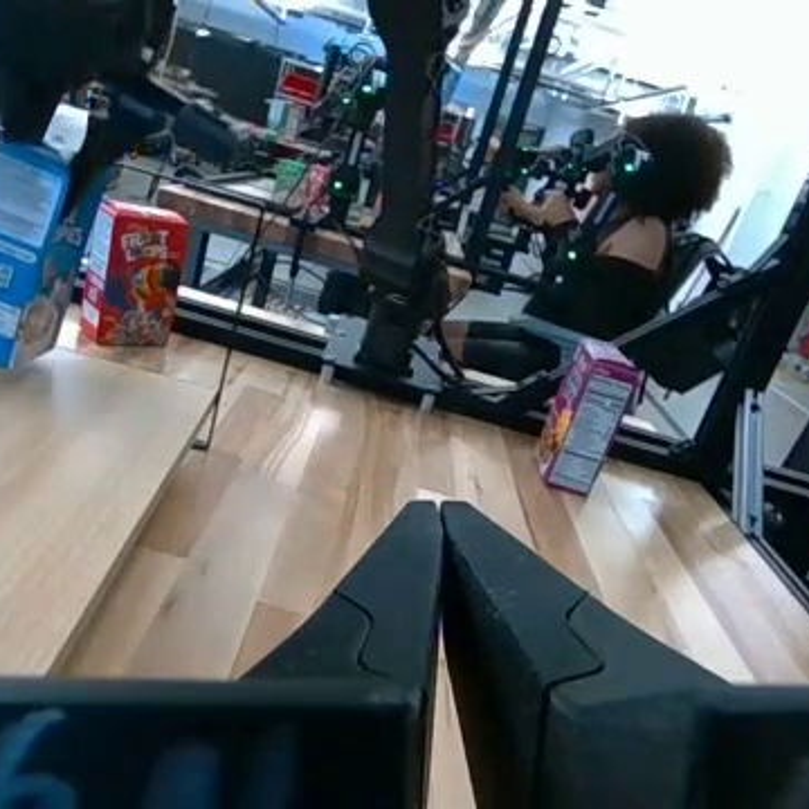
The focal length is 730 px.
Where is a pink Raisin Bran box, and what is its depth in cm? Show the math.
Position in the image: (592, 401)
Edges: (553, 484), (617, 351)
Apparent size = sqrt((617 - 553)**2 + (484 - 351)**2) = 148 px
Physical size ~ 13.0 cm
Distance = focal length * physical size / apparent size = 730 * 13.0 / 148 = 64.1 cm
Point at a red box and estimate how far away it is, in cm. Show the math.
Position in the image: (138, 234)
Edges: (120, 344), (145, 207)
Apparent size = sqrt((145 - 120)**2 + (344 - 207)**2) = 139 px
Physical size ~ 12.7 cm
Distance = focal length * physical size / apparent size = 730 * 12.7 / 139 = 66.7 cm
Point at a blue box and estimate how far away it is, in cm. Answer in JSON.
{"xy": [23, 250], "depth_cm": 40.7}
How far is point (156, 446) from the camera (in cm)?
42.0
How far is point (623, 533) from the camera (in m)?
0.61
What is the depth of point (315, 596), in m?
0.41
